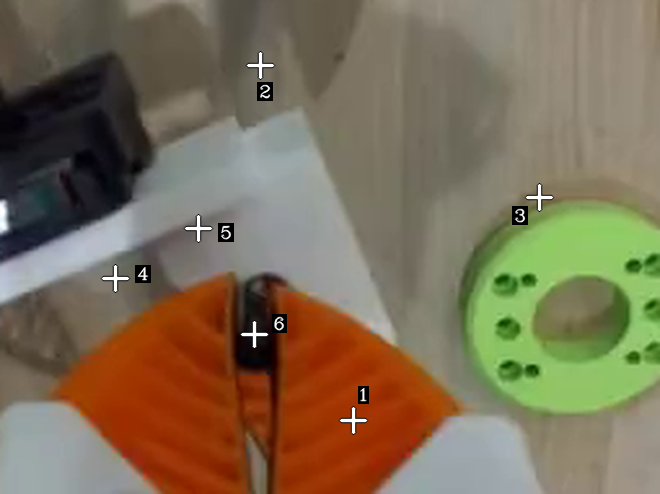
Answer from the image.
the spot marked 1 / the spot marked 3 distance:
25.8 cm.
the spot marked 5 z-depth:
18.9 cm.
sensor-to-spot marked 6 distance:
16.6 cm.
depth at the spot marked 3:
38.2 cm.
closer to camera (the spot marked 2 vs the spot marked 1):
The spot marked 1.
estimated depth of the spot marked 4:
38.4 cm.
